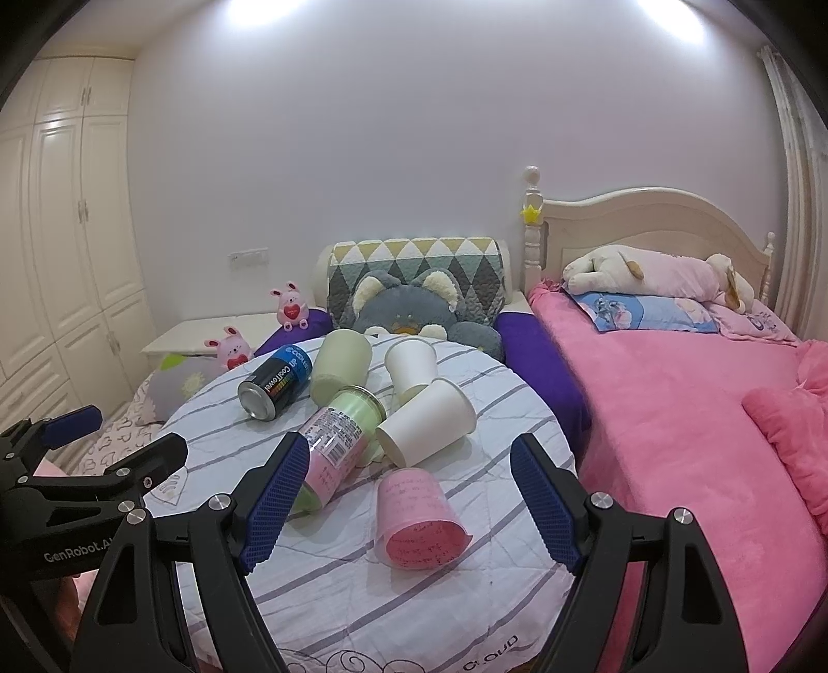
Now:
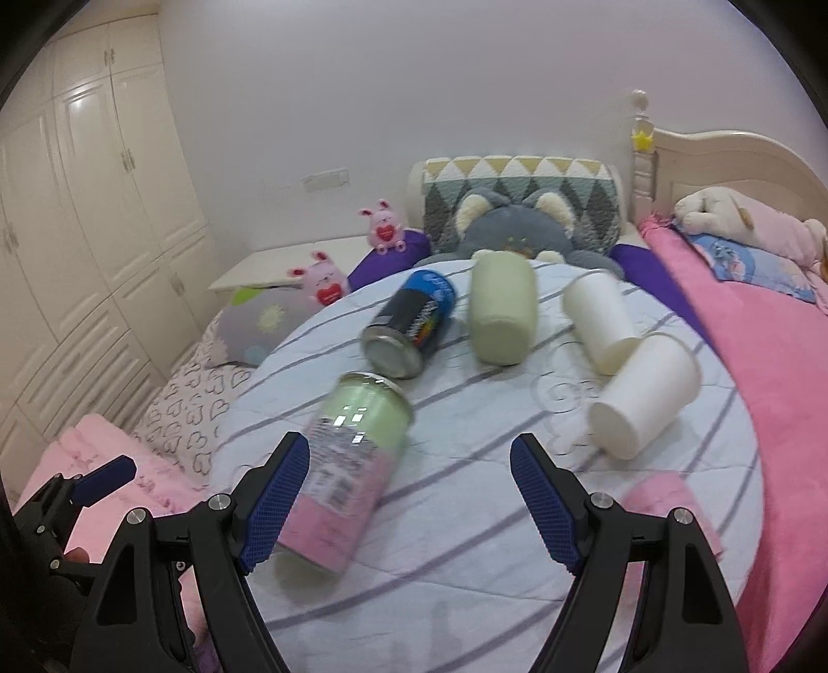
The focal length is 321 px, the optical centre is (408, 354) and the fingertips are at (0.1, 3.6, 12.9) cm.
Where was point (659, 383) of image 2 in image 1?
[425, 414]
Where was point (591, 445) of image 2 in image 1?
[384, 462]
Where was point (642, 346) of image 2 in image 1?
[424, 389]
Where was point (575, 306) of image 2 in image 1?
[390, 365]
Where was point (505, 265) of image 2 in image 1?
[340, 340]
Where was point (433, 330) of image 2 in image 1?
[286, 387]
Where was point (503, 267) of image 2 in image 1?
[338, 341]
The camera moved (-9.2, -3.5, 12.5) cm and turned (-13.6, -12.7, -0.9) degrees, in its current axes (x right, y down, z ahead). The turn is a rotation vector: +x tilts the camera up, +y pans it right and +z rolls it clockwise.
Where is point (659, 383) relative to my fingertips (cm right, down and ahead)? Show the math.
Match in image 1: (425, 414)
Lens distortion: too large to triangulate
Depth ≈ 17.3 cm
Right of the camera ≈ 17.6 cm
Down from the camera ≈ 2.0 cm
From the fingertips = (right, down, depth) - fingertips = (17.6, 2.0, 17.3) - (0.1, 3.6, 12.9) = (17.5, -1.6, 4.4) cm
Would closing now pinch that exact spot? no
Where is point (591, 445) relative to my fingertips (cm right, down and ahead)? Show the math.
Match in image 1: (384, 462)
Lens distortion: too large to triangulate
Depth ≈ 21.1 cm
Right of the camera ≈ 14.1 cm
Down from the camera ≈ 7.0 cm
From the fingertips = (right, down, depth) - fingertips = (14.1, 7.0, 21.1) - (0.1, 3.6, 12.9) = (14.0, 3.4, 8.2) cm
Would closing now pinch that exact spot? no
